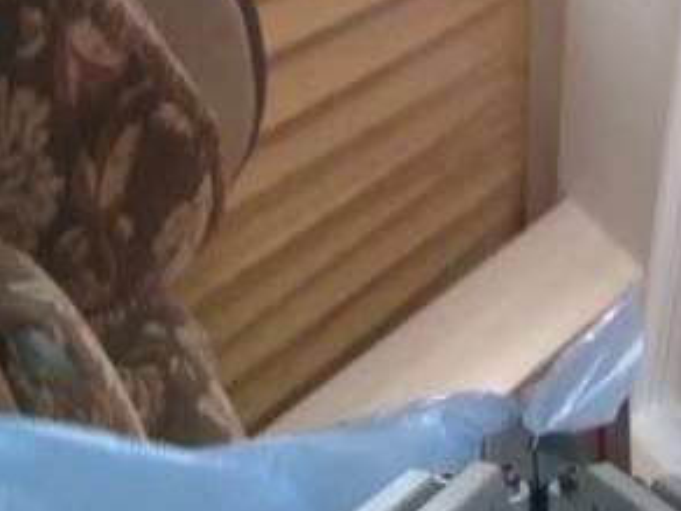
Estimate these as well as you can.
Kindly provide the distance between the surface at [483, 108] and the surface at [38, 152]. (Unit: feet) 7.2
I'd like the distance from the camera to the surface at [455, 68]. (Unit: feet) 9.9
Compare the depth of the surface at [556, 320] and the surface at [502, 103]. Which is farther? surface at [502, 103]
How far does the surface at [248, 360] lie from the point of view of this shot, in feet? 10.8
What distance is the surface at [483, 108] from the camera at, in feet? 10.4
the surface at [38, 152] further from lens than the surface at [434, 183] no
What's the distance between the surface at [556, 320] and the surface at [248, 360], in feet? 4.2
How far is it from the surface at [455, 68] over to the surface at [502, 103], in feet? 1.1
